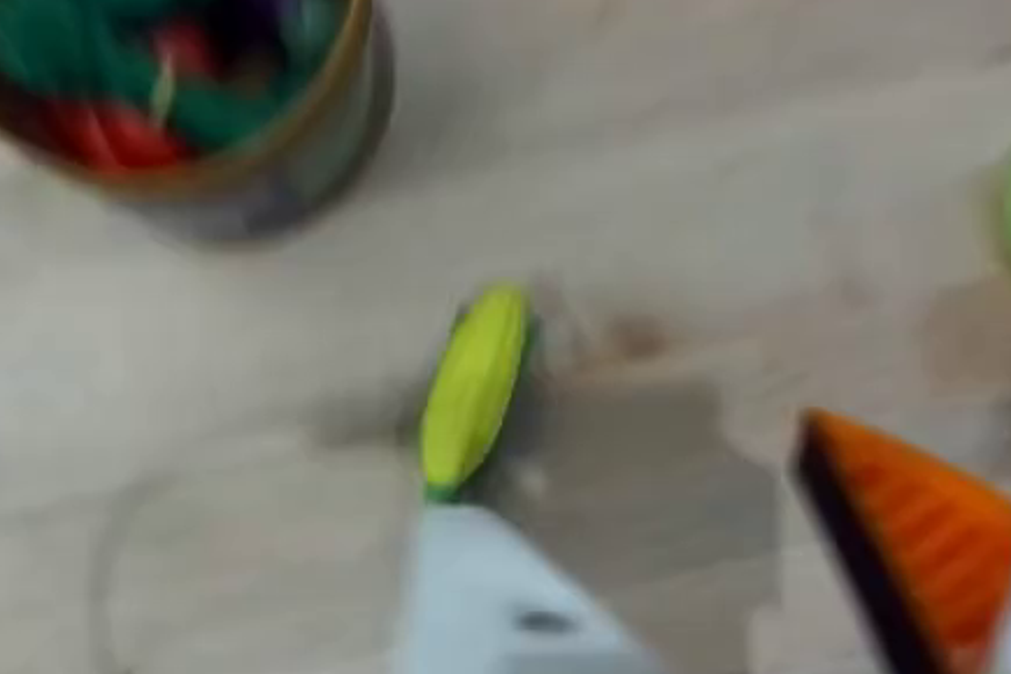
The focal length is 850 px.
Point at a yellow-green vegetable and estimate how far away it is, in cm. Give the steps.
Position in the image: (472, 386)
Endpoints: (435, 377), (509, 404)
Apparent size = sqrt((509 - 435)^2 + (404 - 377)^2) = 79 px
Physical size ≈ 3.2 cm
Depth = focal length * physical size / apparent size = 850 * 3.2 / 79 = 34.4 cm
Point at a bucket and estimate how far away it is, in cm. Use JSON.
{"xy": [149, 84], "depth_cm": 28.2}
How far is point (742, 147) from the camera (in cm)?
36.7
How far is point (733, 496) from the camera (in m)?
0.362
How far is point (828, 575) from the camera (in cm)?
36.2
